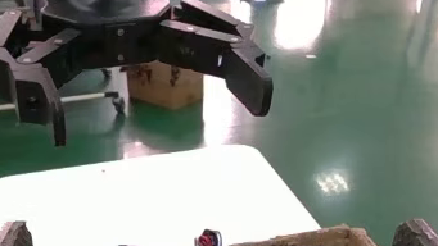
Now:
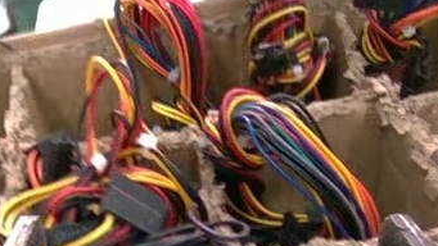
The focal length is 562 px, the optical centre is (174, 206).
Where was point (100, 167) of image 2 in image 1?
out of view
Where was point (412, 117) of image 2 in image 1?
out of view
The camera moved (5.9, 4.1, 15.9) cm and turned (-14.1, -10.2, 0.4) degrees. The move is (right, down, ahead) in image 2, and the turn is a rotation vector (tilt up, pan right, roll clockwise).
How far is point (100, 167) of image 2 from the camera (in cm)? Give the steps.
Same point in image 1: out of view, so can't triangulate
Depth by eye ≈ 19.9 cm
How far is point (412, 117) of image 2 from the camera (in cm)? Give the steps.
Same point in image 1: out of view, so can't triangulate
Depth by eye ≈ 24.7 cm
